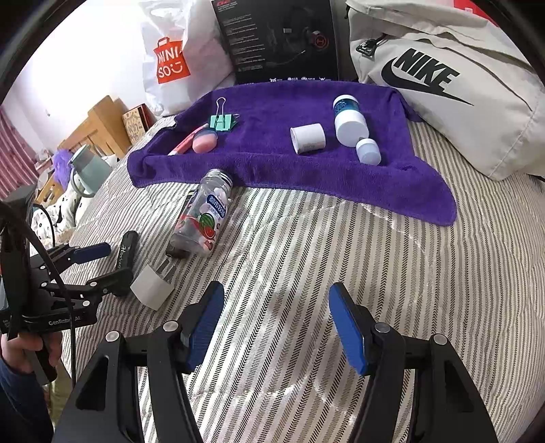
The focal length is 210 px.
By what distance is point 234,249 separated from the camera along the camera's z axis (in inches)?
6.94

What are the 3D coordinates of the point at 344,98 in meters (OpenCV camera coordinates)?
(0.083, -0.164, 0.210)

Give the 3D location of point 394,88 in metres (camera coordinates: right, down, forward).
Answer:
(0.168, -0.204, 0.209)

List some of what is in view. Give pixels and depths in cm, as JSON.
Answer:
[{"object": "white roll", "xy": [307, 137], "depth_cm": 19.6}, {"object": "white bottle", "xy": [348, 121], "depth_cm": 18.2}]

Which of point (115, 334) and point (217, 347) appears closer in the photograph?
point (115, 334)

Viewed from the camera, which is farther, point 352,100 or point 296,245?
point 352,100

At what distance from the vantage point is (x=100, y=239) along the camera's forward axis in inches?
9.17

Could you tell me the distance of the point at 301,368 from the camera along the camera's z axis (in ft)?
0.381

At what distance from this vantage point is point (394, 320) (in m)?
0.119

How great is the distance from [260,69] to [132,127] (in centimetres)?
64.8

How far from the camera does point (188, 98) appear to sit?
35.0 cm

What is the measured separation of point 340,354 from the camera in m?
0.116

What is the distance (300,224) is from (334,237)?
1.22 inches

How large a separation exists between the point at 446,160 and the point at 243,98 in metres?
0.332

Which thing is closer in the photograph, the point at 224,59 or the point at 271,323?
the point at 271,323

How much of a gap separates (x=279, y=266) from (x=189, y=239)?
7.3cm

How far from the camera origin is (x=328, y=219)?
0.564 feet

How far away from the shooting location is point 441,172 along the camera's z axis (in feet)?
0.570
